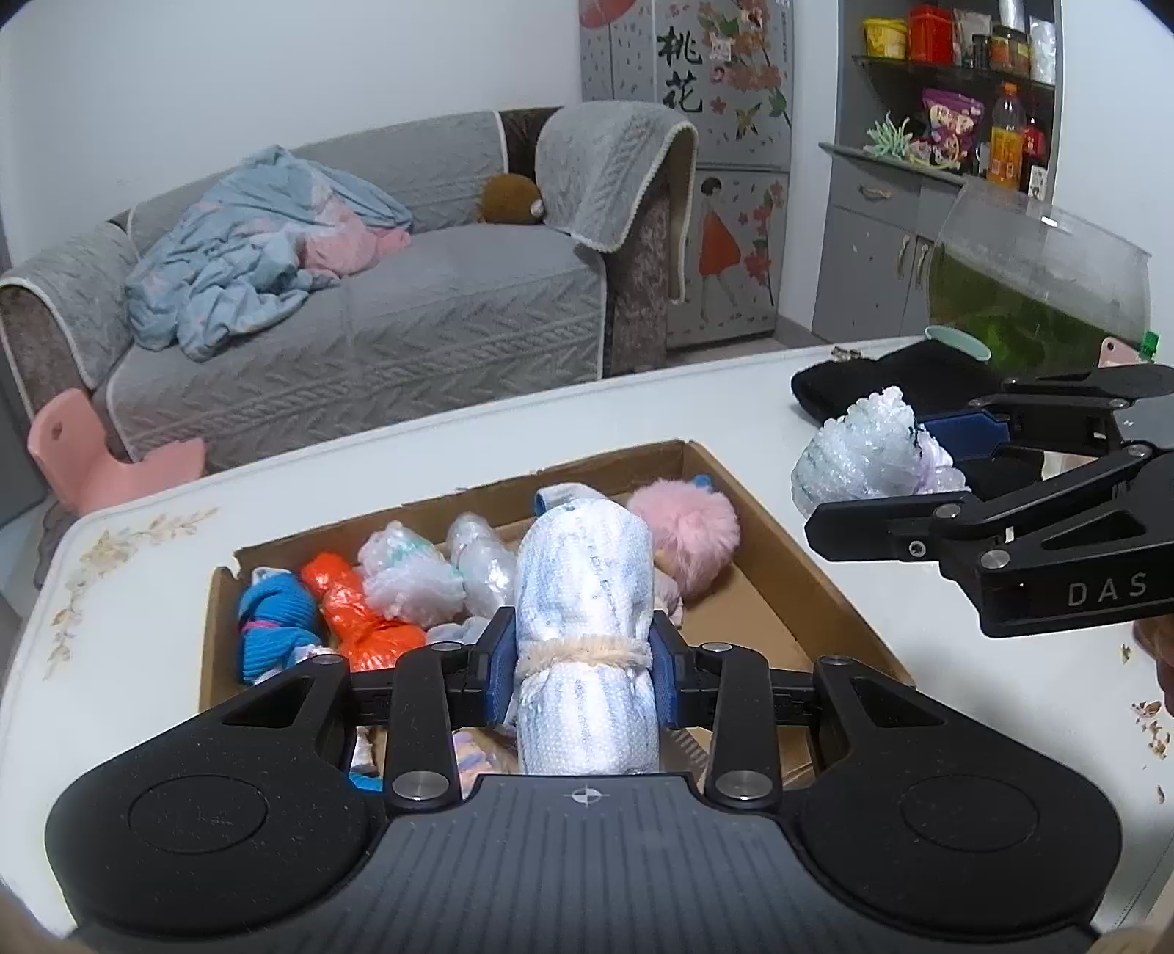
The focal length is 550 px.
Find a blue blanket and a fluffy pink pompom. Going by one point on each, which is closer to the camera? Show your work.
Blue blanket: at (226, 273), depth ≈ 93.7 cm
Fluffy pink pompom: at (690, 521), depth ≈ 29.5 cm
Depths: 29.5 < 93.7
Closer to the camera: fluffy pink pompom
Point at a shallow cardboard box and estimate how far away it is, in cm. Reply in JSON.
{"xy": [776, 604], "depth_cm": 30.4}
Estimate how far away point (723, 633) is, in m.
0.30
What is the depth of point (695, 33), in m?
1.02
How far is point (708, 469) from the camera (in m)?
0.34
